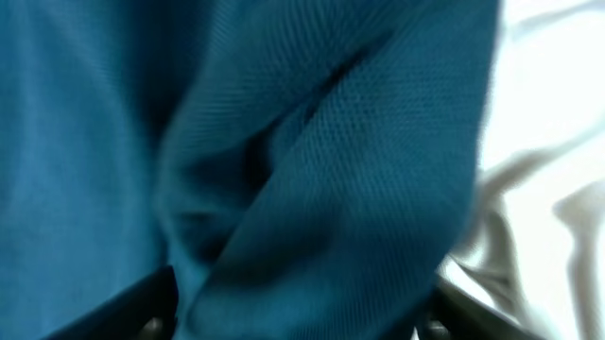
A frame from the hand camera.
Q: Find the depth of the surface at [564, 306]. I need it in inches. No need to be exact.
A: 4 in
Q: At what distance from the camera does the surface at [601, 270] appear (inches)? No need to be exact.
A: 4 in
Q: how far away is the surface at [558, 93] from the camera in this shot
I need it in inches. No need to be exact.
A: 4 in
